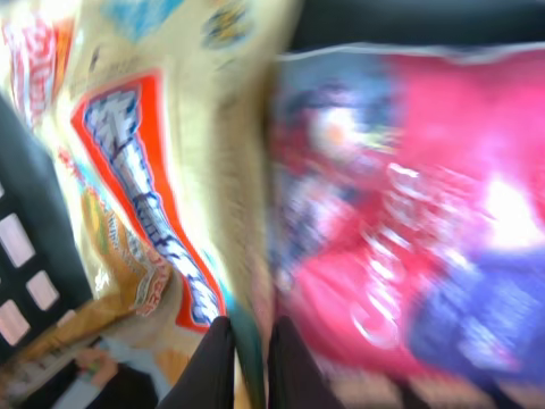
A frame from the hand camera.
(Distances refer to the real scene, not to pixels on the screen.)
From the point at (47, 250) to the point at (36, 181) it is 0.04 m.
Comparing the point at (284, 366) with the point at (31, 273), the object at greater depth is the point at (31, 273).
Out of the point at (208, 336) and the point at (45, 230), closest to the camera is the point at (208, 336).
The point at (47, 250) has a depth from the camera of 0.19 m.
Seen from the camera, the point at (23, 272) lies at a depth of 0.18 m.
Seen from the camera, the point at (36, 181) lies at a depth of 0.18 m.
